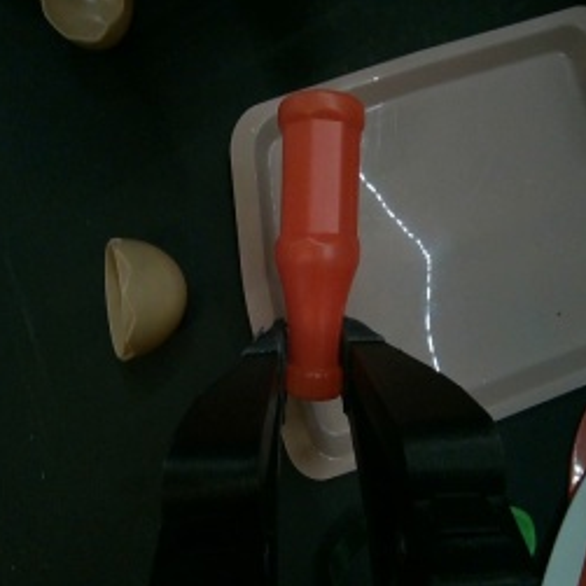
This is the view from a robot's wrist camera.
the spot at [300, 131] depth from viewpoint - 12.0 cm
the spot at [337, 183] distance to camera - 11.9 cm
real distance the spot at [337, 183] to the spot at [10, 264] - 18.4 cm
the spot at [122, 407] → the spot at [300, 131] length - 14.3 cm
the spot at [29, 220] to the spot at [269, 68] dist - 14.8 cm
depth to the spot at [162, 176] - 20.3 cm
